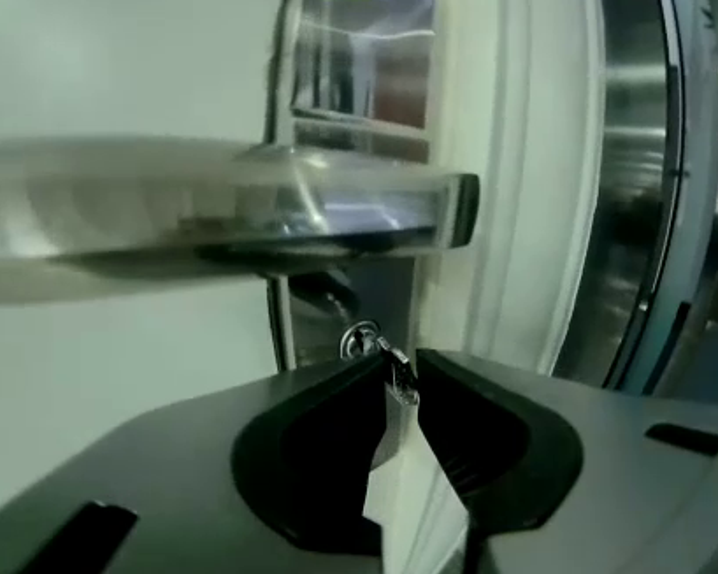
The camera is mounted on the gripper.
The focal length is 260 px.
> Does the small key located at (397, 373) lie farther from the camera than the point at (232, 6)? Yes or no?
yes
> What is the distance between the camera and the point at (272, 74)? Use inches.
2.7 in
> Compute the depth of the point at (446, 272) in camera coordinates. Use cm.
13.6 cm
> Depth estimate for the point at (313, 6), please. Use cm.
6.0 cm
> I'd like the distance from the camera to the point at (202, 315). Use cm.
9.5 cm
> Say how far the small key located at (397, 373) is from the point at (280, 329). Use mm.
51 mm
